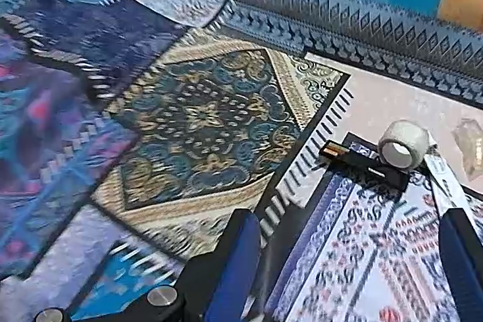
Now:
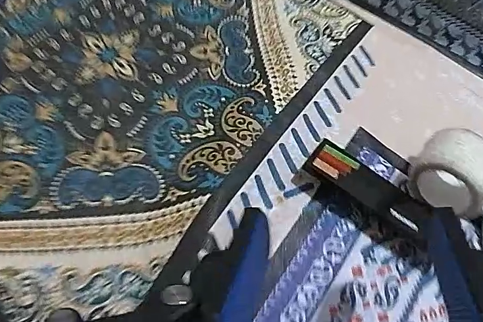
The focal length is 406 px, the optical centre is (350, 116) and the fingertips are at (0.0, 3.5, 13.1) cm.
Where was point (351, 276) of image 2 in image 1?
[352, 205]
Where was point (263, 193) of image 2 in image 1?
[300, 169]
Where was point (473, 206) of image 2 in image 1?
[414, 160]
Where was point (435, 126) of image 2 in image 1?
[395, 125]
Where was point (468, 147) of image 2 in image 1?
[405, 128]
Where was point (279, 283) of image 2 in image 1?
[315, 211]
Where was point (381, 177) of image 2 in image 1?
[364, 155]
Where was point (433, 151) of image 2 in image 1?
[386, 134]
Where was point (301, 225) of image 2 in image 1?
[322, 183]
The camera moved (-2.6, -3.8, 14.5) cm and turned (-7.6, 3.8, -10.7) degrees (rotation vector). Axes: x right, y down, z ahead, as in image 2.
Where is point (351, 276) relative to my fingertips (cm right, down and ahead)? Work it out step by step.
Match in image 1: (352, 205)
Lens distortion: small
Corrected for the turn = (352, 205) rotated by (7.6, -3.8, 10.7) degrees = (314, 147)
Shift in y = 147 − 276 = -129 px
Pixels from centre = 147 − 116 = 31 px
Depth = (focal length × move down − pixels from centre × move ahead) / shift = (406 × (-3.8) − 31 × 14.5) / (-129) = (-1542.8 − 449.5) / (-129) = -1992.3 / (-129) = 15.4 cm
Right of the camera ≈ 0.0 cm
Down from the camera ≈ 6.4 cm
From the fingertips = (right, down, depth) − fingertips = (0.0, 6.4, 15.4) − (0.0, 3.5, 13.1) = (0.0, 2.9, 2.3) cm
Is that point where the fingertips would close? no
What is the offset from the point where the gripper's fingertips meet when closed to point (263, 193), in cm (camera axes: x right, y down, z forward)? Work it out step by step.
Match in image 1: (300, 169)
Lens distortion: small
Corrected for the turn = (300, 169) rotated by (7.6, -3.8, 10.7) degrees = (269, 103)
Shift in y = 103 − 193 = -90 px
Pixels from centre = 103 − 116 = -13 px
Depth = (focal length × move down − pixels from centre × move ahead) / shift = (406 × (-3.8) − (-13) × 14.5) / (-90) = (-1542.8 − (-188.5)) / (-90) = -1354.3 / (-90) = 15.0 cm
Right of the camera = (x − centre x) × depth / focal length = (263 − 350) × 15.0 / 406 = -3.2 cm
Down from the camera = (y − centre y) × depth / focal length = (193 − 116) × 15.0 / 406 = 2.8 cm
From the fingertips = (right, down, depth) − fingertips = (-3.2, 2.8, 15.0) − (0.0, 3.5, 13.1) = (-3.2, -0.7, 1.9) cm
Is that point where the fingertips would close? no
